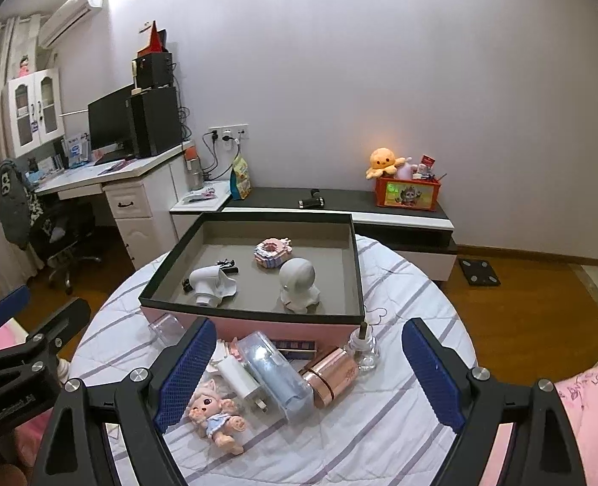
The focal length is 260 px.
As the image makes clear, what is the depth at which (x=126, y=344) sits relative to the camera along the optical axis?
0.286m

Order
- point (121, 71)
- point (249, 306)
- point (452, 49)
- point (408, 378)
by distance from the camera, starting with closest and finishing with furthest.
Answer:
point (408, 378) → point (249, 306) → point (452, 49) → point (121, 71)

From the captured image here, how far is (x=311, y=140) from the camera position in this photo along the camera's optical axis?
1392 mm

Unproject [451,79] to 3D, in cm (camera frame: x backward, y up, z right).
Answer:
(-105.4, 91.1, 82.4)

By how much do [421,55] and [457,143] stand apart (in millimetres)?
546

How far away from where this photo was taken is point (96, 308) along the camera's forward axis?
124.7cm

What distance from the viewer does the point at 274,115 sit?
4.399ft

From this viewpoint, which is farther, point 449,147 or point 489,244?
point 489,244

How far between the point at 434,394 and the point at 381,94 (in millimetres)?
1456

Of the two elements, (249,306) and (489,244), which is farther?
(489,244)

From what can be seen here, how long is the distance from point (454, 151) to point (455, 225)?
1.643ft

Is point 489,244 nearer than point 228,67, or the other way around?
point 228,67

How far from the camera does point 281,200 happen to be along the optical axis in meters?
1.403

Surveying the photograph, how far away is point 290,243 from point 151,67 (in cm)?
129.8

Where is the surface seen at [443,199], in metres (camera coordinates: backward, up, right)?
(-1.439, 0.277, 0.894)

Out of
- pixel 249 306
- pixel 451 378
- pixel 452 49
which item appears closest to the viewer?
pixel 451 378

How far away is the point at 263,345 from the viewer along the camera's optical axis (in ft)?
0.784

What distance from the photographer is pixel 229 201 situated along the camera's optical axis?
4.646ft

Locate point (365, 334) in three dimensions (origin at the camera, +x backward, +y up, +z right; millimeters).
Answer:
(-245, -91, 66)

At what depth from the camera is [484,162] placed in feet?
4.119

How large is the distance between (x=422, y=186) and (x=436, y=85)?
592 mm

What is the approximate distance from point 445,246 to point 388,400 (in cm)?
117.1

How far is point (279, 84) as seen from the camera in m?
1.241
